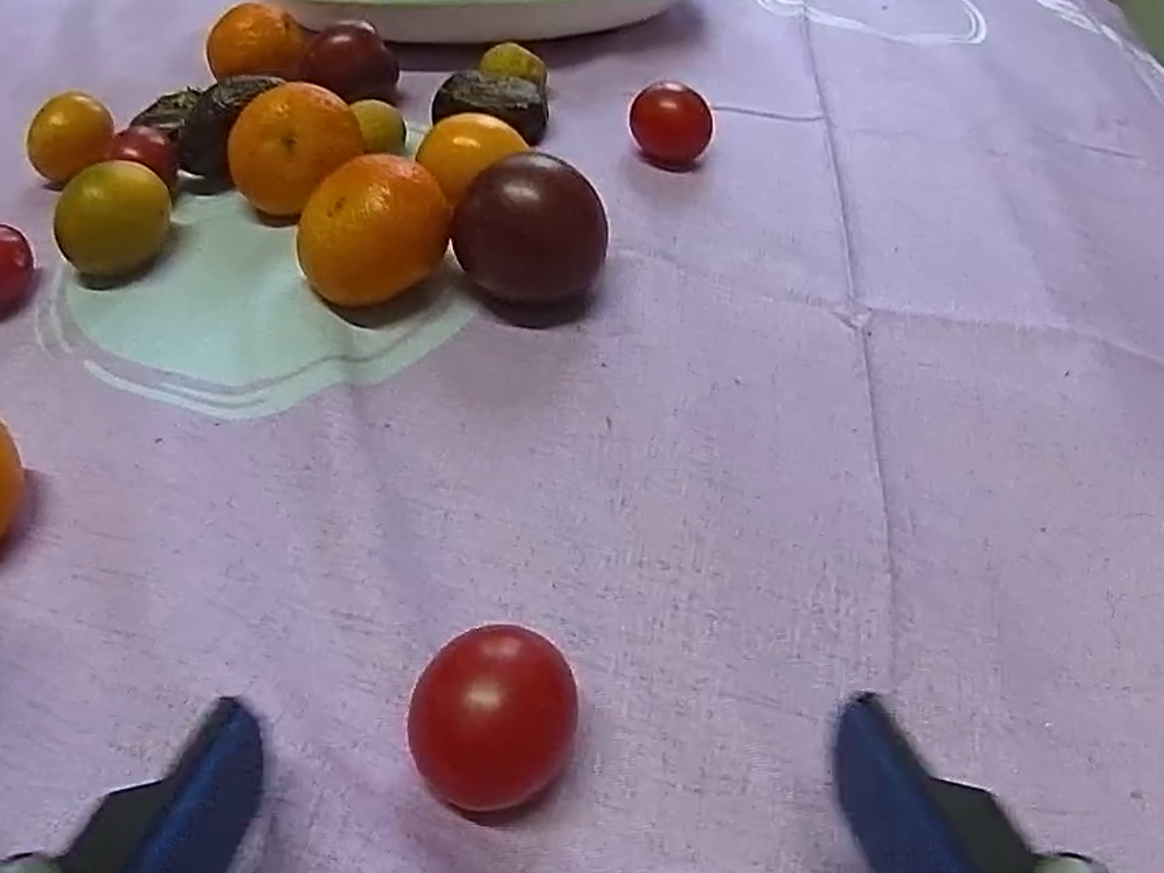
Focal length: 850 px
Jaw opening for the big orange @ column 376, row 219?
4.2 centimeters
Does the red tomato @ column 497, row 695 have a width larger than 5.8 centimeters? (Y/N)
N
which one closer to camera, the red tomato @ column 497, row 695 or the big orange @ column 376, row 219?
the red tomato
